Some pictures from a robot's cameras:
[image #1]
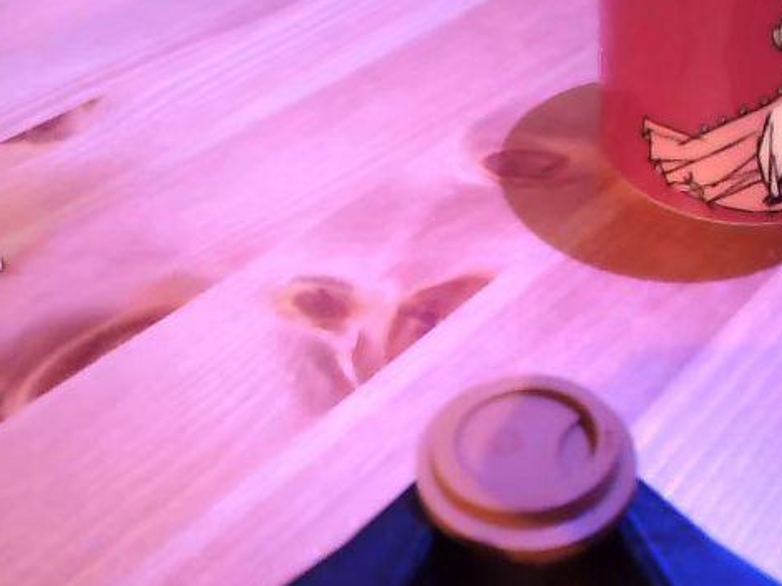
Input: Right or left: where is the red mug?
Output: right
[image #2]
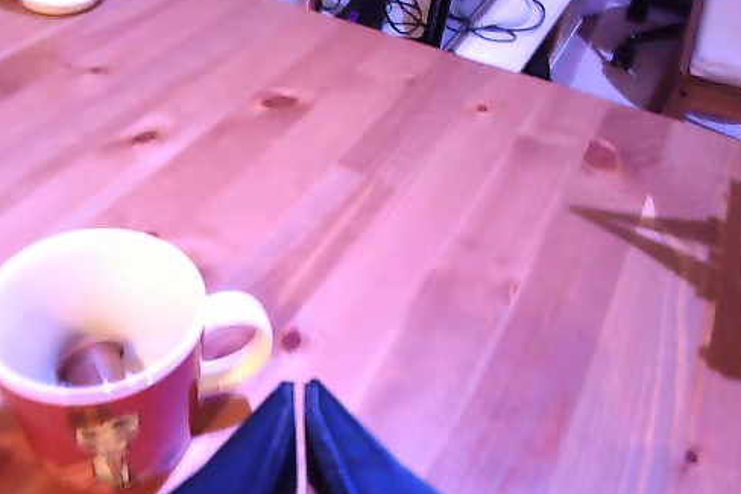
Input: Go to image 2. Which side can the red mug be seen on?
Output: left
